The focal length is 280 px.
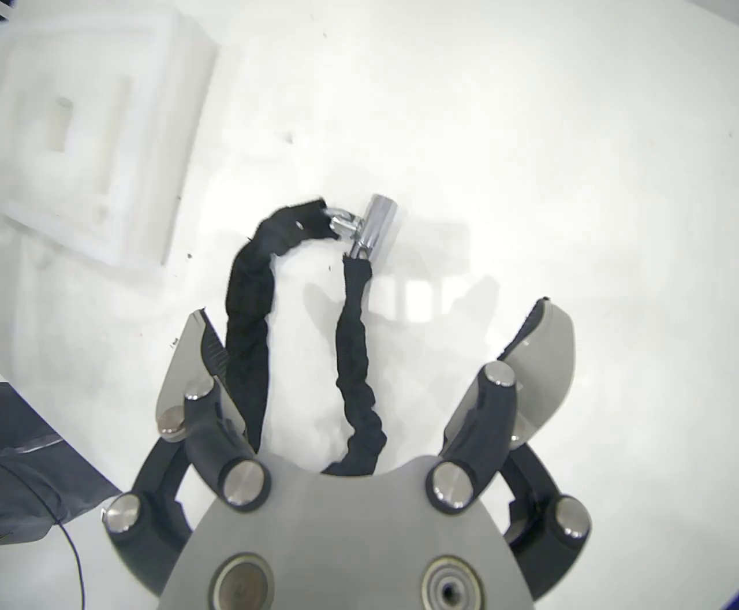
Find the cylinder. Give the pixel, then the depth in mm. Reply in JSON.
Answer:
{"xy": [377, 221], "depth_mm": 189}

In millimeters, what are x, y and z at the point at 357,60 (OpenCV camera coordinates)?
(-1, -172, 198)

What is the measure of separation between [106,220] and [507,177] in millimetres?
308

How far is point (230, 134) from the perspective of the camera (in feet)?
0.746

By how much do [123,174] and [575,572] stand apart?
18.44 inches

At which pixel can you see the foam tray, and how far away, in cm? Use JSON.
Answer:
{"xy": [87, 143], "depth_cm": 22.1}

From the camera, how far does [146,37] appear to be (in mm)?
191

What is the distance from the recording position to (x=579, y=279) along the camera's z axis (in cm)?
17.3

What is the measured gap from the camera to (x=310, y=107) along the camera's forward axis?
210mm

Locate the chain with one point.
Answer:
(248,299)

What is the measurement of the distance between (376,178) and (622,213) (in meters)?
0.164

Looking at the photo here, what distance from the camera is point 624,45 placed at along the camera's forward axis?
0.155 m

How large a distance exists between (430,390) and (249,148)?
0.238 metres

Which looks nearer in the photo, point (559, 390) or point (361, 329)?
point (559, 390)

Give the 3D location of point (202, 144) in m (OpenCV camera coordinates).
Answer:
(-0.134, -0.128, 0.234)

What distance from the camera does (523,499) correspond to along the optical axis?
7.6cm

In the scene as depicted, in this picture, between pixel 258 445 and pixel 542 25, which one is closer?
pixel 542 25

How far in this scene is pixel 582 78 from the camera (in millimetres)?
164

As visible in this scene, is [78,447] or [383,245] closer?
[383,245]

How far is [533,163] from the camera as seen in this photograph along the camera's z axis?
0.576 feet
